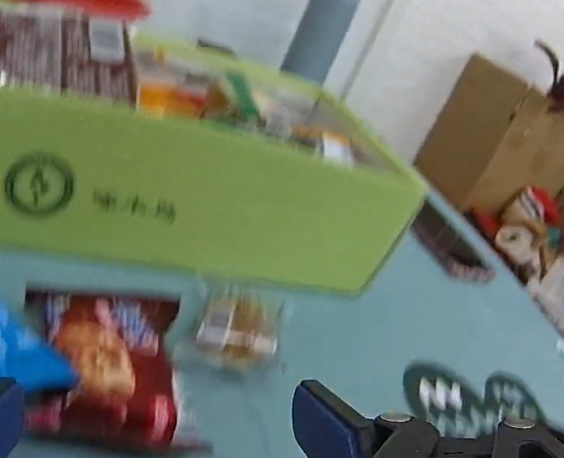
Along the camera's viewing axis, the surface at (140, 38) is 15.1 inches out.
Measured from the camera, the farther of the surface at (546, 281) and the surface at (481, 311) is the surface at (546, 281).
The surface at (38, 54) lies at roughly 10.5 inches from the camera.
The z-distance from the camera to the surface at (341, 24) is 26.3 inches.
The surface at (7, 207) is at a depth of 10.0 inches.
